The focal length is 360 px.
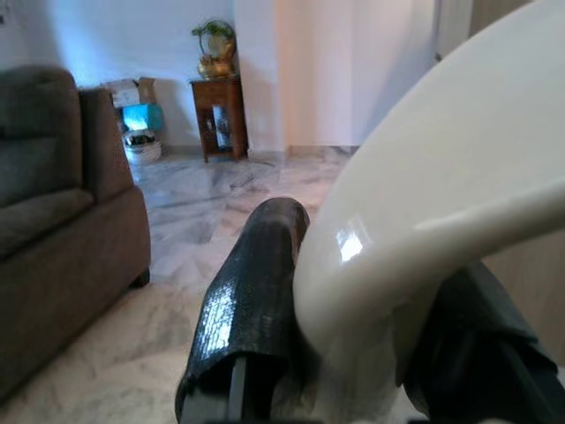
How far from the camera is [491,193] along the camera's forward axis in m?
0.048

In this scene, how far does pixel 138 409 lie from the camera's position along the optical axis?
1.013 meters

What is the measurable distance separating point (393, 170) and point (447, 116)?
0.039 feet

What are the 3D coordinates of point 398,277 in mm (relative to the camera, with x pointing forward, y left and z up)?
(57, -18, -11)

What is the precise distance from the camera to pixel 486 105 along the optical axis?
0.053 meters

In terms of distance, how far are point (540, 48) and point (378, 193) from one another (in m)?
0.031

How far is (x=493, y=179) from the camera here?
4.9cm

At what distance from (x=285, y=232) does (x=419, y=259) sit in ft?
0.084

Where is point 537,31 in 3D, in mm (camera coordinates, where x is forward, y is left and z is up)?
(53, -37, 26)

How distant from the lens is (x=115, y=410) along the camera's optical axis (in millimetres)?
1015

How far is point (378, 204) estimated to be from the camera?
0.061 m

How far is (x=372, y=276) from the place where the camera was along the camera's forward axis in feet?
0.191

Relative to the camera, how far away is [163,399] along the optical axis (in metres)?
1.035

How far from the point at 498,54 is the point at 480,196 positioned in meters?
0.024

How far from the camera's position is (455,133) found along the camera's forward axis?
2.18 inches

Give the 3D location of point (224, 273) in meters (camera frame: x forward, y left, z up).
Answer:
(0.065, 0.011, -0.012)
